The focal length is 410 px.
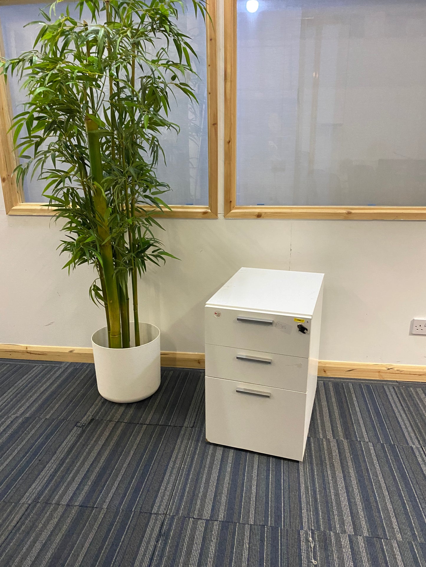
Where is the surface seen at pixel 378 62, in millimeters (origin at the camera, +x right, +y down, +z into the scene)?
(775, -1041, 1948)

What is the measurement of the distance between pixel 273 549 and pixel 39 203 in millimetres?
2032

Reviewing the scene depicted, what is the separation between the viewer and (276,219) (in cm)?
218

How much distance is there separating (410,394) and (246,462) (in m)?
1.03

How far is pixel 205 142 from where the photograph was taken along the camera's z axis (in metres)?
2.14

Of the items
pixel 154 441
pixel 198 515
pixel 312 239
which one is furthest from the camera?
pixel 312 239

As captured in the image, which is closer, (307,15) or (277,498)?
(277,498)

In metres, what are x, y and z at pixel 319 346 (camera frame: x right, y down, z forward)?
(0.60, 0.35, 2.33)

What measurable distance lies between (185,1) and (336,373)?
6.80 feet

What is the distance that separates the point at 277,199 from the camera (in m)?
2.18

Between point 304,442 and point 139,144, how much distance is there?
4.70 feet

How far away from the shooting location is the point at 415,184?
2068 millimetres

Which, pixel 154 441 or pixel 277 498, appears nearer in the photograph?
pixel 277 498

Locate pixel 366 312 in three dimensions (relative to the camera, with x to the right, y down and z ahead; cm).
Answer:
(83, 16, 225)

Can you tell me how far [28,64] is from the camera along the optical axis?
2074 mm

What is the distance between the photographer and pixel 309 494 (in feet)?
5.07

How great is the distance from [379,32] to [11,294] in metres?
2.41

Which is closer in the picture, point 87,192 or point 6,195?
point 87,192

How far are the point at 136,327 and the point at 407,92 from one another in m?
1.75

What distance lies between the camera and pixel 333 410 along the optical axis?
6.74ft

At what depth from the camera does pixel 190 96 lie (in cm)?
201

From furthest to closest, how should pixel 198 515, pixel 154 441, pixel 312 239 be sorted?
1. pixel 312 239
2. pixel 154 441
3. pixel 198 515

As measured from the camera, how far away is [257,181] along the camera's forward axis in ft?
7.11
